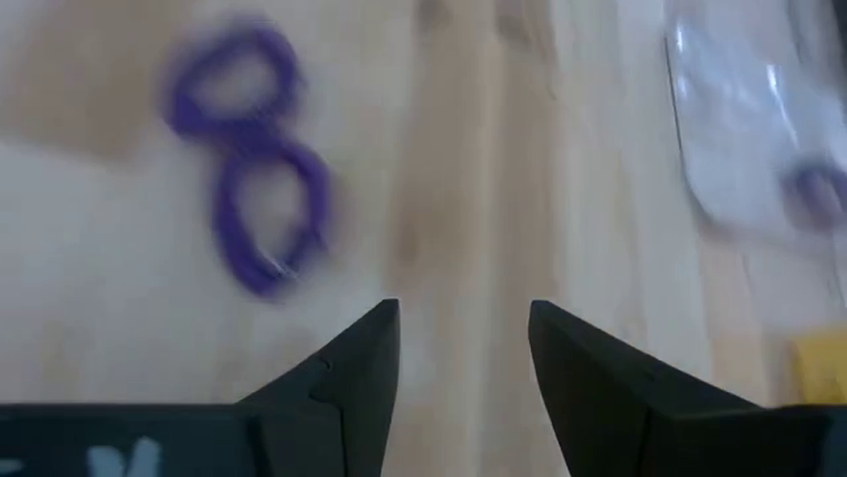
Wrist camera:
**Question:** hmm, the purple spring keychain at (257,145)... left of my hand or right? Tell me briefly.
**Answer:** From what I can see, left.

**Question:** How much more forward travel do the fingers need to be level with the purple spring keychain at (257,145)? Tell me briefly.
**Answer:** 6.0 cm forward.

